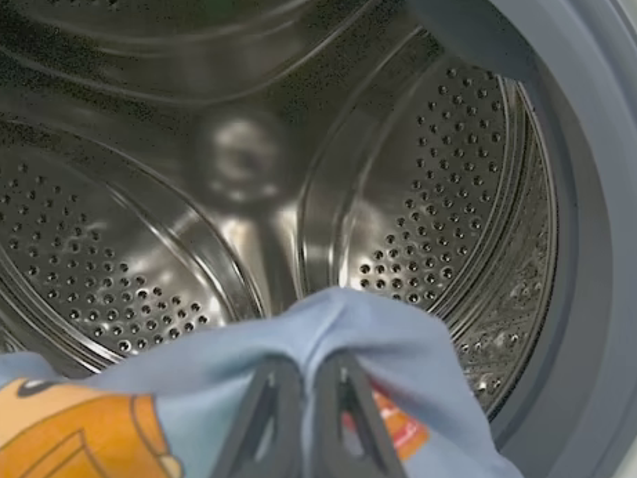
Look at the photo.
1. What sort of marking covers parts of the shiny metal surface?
Parts of the metal are covered with rows of small round holes or dimples.
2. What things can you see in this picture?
I can see the inside of a metal washing machine drum, a grey rubber seal around its opening, a piece of printed cloth and a pair of dark gripper fingers.
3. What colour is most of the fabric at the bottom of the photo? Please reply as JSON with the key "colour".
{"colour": "light blue"}
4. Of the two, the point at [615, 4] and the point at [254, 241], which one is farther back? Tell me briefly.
The point at [254, 241].
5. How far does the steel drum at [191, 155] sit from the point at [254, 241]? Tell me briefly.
Looks like 8.4 cm.
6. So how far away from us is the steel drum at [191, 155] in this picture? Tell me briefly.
That's 51.6 cm.
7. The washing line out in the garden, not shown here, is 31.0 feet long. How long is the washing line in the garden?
The washing line is 31.0 feet long.
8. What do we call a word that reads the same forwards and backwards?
A word that reads the same in both directions is called a palindrome.
